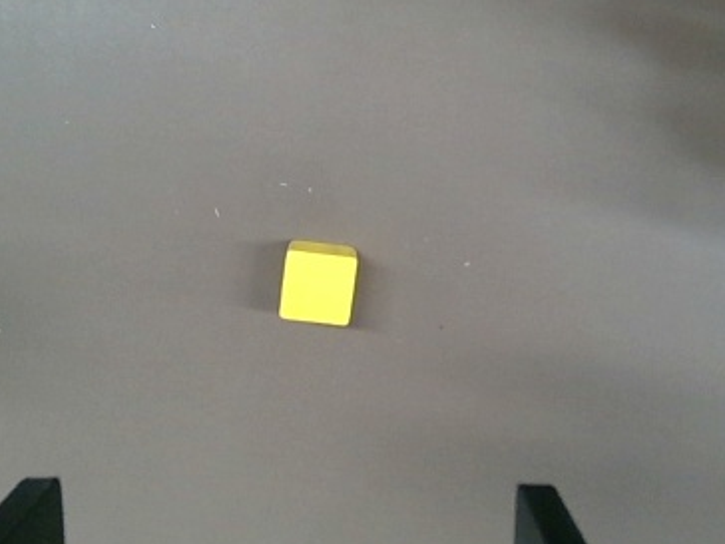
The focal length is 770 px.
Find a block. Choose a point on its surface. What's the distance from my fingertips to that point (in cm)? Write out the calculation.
Where the fingertips would meet: pixel (296, 503), depth ≈ 16.4 cm
Block: pixel (319, 283), depth ≈ 53.3 cm
Forward = object depth - fingertip depth = 53.3 - 16.4 = 36.9 cm
Right of the fingertips ≈ -0.8 cm
Down from the fingertips ≈ -1.7 cm
Distance = sqrt(forward^2 + right^2 + down^2) = sqrt(36.9^2 + (-0.8)^2 + (-1.7)^2) = 36.9 cm
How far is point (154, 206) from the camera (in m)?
0.58
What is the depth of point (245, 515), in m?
0.61
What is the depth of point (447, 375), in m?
0.60
